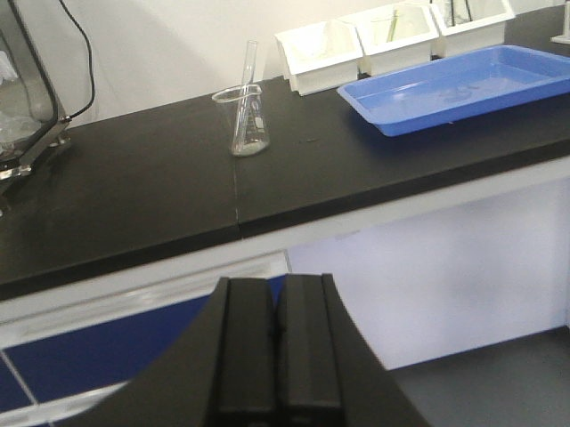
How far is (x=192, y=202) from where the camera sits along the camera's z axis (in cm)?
60.2

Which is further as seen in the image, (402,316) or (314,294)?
(402,316)

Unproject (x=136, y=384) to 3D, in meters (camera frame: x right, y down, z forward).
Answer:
(-0.024, 0.032, 0.076)

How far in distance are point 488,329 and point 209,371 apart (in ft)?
4.114

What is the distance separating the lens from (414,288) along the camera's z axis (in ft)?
3.525

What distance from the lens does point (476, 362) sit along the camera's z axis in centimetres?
117.4

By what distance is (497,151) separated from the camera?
53.2 cm

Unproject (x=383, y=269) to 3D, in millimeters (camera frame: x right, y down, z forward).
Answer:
(256, 170, 1040)

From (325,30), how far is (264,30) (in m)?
0.159

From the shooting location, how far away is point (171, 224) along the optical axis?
1.834 feet

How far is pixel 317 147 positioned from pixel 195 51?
62.4cm

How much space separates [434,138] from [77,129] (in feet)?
3.015

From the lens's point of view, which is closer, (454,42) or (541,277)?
(454,42)

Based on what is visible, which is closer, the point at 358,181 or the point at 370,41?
the point at 358,181

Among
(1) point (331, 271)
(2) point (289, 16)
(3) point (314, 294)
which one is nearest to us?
(3) point (314, 294)

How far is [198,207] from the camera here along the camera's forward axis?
22.99 inches

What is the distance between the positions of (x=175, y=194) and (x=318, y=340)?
0.570 meters

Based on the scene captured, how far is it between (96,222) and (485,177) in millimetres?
512

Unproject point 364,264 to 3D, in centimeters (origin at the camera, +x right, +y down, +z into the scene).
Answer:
(21.0, 15.8, 102.9)

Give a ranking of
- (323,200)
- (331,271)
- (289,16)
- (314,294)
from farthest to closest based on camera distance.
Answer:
(289,16) > (331,271) > (323,200) > (314,294)

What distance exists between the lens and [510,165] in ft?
1.736

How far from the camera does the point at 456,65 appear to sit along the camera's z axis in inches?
32.53

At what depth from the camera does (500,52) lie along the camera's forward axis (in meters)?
0.816
